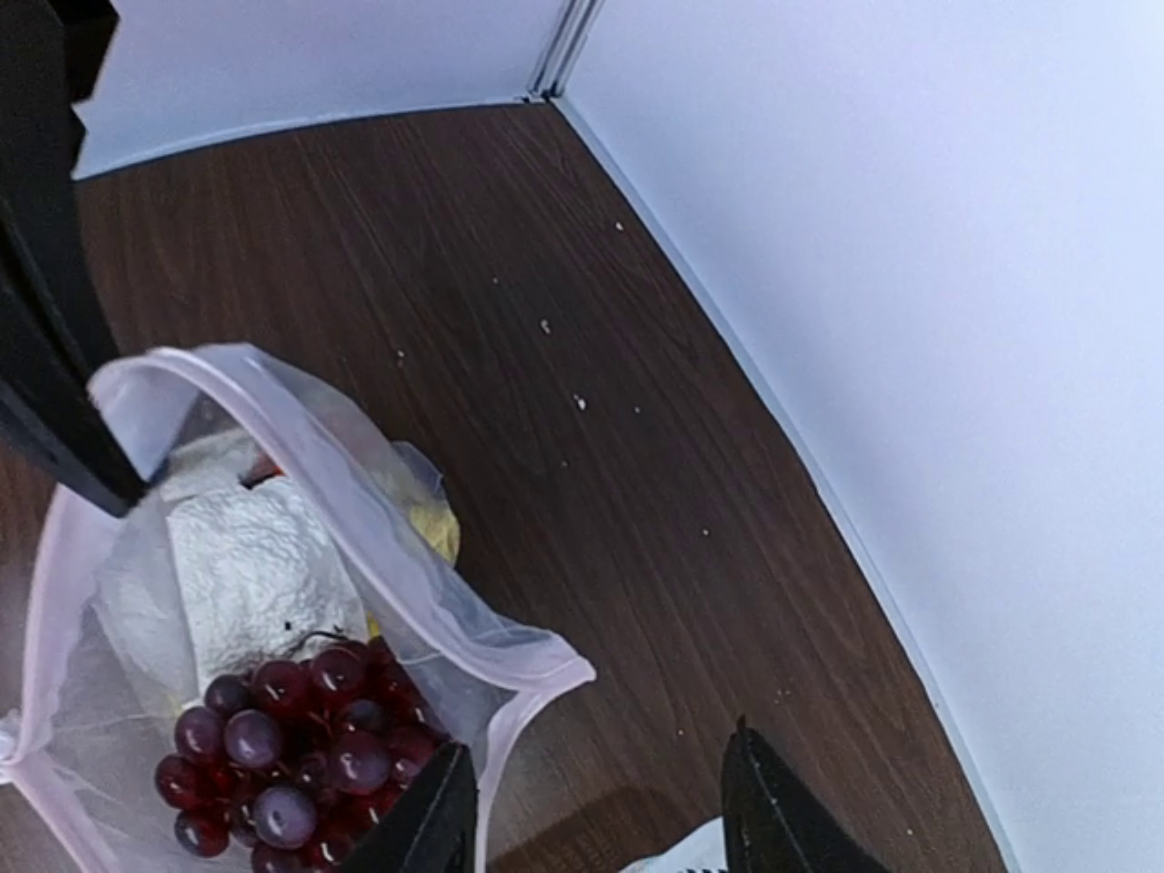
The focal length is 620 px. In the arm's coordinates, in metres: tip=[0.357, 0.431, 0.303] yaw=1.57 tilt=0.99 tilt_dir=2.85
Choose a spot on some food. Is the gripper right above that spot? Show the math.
Food: pixel (264, 753)
Spot straight below the gripper: (410, 748)
Offset right in the image ≈ -0.068 m
Offset up in the image ≈ -0.007 m
Image right, in the arm's axes = (cos(yaw), sin(yaw)) = (cos(1.57), sin(1.57)) = (0.001, 1.000)
Image up, in the arm's axes = (-sin(yaw), cos(yaw)) = (-1.000, 0.001)
Move = offset right × image right + offset up × image up = -0.068 × (0.001, 1.000) + (-0.007) × (-1.000, 0.001) = (0.007, -0.068) m
Target = tip + move = (0.357, 0.431) + (0.007, -0.068) = (0.364, 0.363) m
Length of the move = √(0.007² + (-0.068)²) = 0.068 m
Lined up (within 0.02 m)? 0.068 ≥ 0.02, so no
